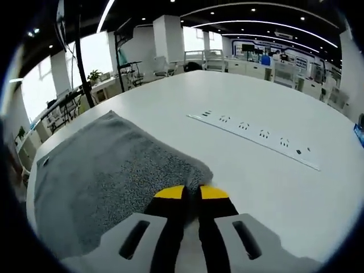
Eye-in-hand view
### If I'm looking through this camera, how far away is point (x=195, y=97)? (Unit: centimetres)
35.1cm, roughly.

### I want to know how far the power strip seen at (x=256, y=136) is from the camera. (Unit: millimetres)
Estimated at 187mm.

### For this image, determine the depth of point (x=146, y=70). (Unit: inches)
Somewhere near 163.2in.

